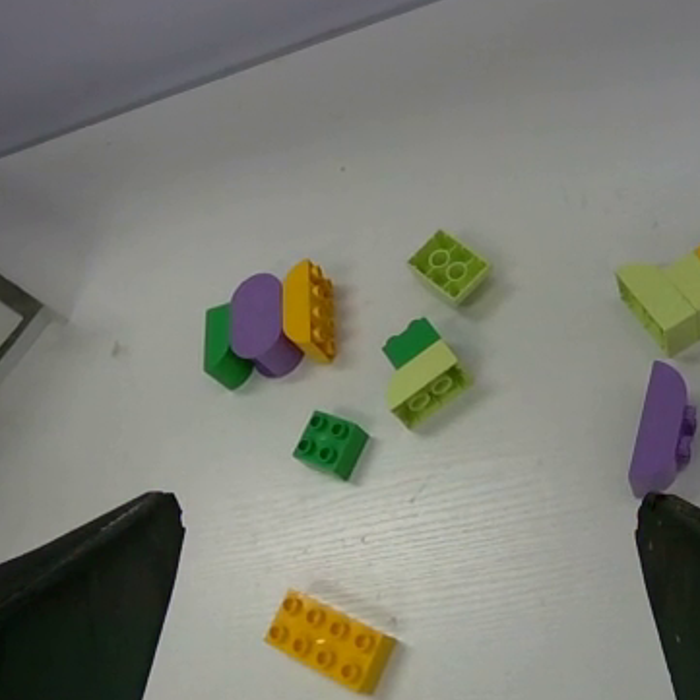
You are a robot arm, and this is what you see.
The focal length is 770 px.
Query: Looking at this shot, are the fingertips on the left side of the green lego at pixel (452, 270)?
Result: Yes.
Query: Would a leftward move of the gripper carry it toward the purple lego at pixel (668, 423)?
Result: No.
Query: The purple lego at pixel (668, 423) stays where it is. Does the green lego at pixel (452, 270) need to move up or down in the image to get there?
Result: Down.
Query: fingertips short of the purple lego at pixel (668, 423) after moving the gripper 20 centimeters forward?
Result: No.
